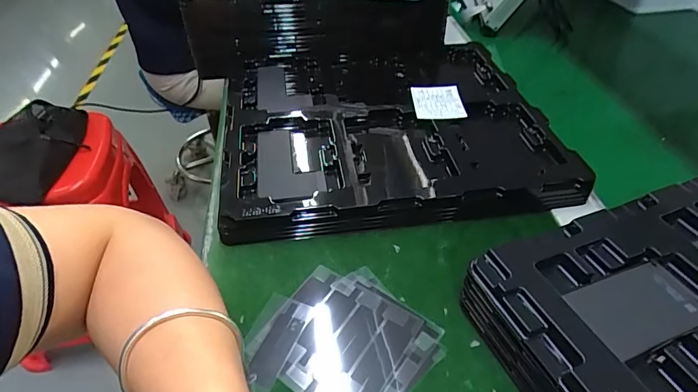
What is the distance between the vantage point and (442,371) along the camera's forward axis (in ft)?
0.915

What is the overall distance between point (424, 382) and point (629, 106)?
2.903 feet

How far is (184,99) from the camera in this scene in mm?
1127

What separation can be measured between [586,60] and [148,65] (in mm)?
949

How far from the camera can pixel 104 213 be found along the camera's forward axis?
28.8 centimetres

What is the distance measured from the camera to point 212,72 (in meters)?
0.531

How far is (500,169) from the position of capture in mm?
385

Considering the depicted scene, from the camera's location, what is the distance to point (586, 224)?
307 mm

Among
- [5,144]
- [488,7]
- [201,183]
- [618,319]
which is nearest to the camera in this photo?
[618,319]

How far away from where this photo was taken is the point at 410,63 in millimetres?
545

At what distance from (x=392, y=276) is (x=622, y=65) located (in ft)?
2.389

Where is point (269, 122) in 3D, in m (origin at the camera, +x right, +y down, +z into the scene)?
(-0.081, -0.074, 0.439)

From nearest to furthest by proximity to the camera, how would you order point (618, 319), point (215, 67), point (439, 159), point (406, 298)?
1. point (618, 319)
2. point (406, 298)
3. point (439, 159)
4. point (215, 67)

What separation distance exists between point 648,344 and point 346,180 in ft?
0.780

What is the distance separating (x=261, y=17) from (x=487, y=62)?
0.885ft

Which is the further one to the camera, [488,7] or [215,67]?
[488,7]

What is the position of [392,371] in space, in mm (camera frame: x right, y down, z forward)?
(28, 113, 279)

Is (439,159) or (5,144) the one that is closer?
(439,159)

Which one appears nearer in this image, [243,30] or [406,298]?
[406,298]

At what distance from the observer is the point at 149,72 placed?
1043 millimetres

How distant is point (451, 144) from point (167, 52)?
0.761m

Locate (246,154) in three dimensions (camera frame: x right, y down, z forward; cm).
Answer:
(-9.5, -3.8, 40.2)

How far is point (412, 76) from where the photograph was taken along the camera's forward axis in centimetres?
54.9
